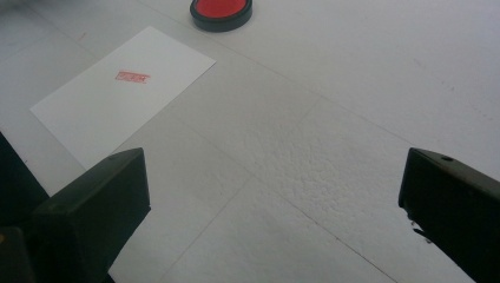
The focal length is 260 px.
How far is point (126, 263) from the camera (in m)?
0.16
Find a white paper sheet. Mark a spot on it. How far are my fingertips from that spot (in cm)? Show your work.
Where the fingertips would meet: pixel (269, 156), depth ≈ 11.2 cm
White paper sheet: pixel (103, 105), depth ≈ 23.2 cm
Forward = object depth − fingertip depth = 23.2 − 11.2 = 12.0 cm
Right of the fingertips ≈ -14.2 cm
Down from the fingertips ≈ -3.9 cm
Distance = √(forward² + right² + down²) = √(12.0² + (-14.2)² + (-3.9)²) = 19.0 cm
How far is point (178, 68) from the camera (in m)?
0.25
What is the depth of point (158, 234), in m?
0.17
